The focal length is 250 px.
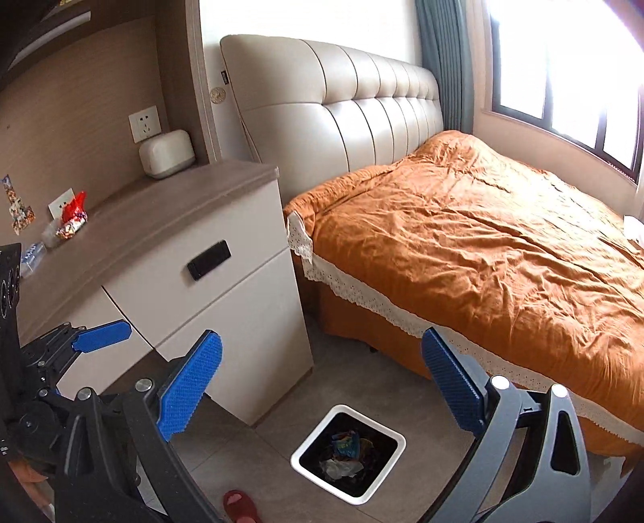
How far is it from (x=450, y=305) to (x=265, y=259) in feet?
1.382

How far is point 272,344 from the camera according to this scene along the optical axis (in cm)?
59.0

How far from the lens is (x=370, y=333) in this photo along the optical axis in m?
0.792

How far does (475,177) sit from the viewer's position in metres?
0.998

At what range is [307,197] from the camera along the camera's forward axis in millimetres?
697

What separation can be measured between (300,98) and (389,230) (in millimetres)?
478

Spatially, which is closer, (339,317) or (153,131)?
(153,131)

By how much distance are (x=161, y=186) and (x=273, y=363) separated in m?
0.522

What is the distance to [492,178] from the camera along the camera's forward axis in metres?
0.992

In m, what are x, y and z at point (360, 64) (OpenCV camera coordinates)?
(0.157, -0.808, 0.746)

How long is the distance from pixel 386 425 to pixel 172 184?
37.21 inches

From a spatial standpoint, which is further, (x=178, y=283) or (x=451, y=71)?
(x=451, y=71)

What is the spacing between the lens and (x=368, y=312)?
71.6cm

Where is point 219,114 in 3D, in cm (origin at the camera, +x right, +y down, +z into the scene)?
(-30.7, -45.4, 60.0)

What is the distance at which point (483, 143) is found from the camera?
131.7 centimetres

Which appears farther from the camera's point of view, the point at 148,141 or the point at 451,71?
the point at 451,71

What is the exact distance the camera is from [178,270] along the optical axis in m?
0.322

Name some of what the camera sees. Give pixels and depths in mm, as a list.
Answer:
- orange bed (483, 241): 625 mm
- white cabinet (249, 322): 492 mm
- padded headboard (342, 112): 764 mm
- small white box (165, 153): 419 mm
